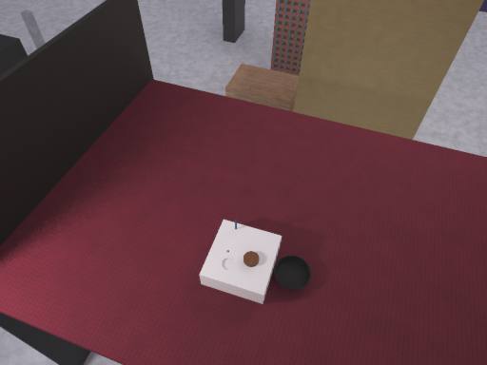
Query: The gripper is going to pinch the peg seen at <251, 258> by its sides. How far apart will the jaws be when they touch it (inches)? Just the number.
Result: 1.7
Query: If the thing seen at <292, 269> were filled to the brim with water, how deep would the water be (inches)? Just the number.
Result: 0.7
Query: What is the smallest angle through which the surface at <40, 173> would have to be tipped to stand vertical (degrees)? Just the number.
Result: 0
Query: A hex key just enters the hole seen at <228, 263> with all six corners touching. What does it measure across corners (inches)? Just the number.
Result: 1.4
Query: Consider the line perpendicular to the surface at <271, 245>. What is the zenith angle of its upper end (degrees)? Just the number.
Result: 0
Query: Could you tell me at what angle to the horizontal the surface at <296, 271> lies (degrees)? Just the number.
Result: 0
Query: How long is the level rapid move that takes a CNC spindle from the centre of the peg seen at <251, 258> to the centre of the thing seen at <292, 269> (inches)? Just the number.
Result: 4.7
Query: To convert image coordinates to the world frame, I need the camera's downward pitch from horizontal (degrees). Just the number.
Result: 50
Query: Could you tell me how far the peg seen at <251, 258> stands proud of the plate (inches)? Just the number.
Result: 0.4
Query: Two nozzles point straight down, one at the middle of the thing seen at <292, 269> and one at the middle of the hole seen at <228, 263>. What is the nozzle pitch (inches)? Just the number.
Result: 7.1
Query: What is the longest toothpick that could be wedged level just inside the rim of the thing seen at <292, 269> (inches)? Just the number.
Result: 3.8
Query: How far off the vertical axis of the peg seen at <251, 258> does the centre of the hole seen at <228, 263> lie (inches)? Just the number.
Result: 2.5
